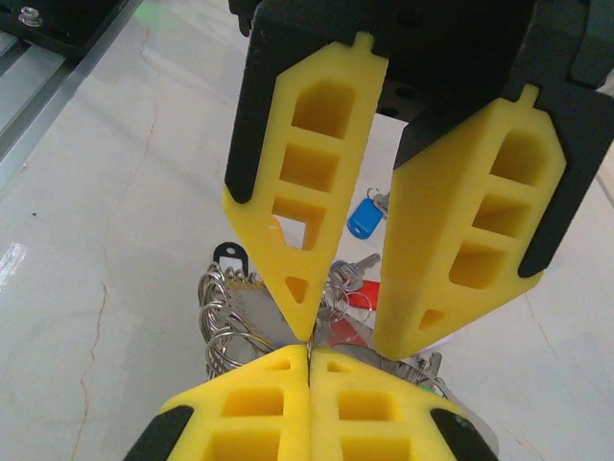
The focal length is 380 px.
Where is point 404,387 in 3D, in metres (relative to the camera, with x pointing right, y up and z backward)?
(0.019, -0.030, -0.071)

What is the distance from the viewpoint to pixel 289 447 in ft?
0.178

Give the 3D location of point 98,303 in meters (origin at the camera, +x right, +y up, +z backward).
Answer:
(-0.105, -0.037, -0.189)

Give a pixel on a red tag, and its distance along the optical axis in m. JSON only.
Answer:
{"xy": [362, 301], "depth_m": 0.259}

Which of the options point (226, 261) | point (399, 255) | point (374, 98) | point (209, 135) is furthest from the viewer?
point (209, 135)

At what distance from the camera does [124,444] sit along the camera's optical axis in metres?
0.163

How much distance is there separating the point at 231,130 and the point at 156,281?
5.69 inches

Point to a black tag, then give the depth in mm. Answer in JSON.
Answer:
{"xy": [230, 259], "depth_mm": 236}

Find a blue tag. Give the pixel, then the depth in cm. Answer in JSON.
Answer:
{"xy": [365, 219], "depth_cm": 30.8}

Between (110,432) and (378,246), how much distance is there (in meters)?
0.214

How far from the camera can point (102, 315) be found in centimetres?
18.7

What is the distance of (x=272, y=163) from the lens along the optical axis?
7.5cm

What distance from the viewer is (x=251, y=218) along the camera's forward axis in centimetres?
7.8

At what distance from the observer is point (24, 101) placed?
0.772 feet

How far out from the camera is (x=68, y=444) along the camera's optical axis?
156mm

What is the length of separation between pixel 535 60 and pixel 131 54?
31.0cm

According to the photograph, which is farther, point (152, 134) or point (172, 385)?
point (152, 134)

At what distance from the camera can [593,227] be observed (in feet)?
1.688

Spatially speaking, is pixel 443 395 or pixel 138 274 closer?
pixel 138 274
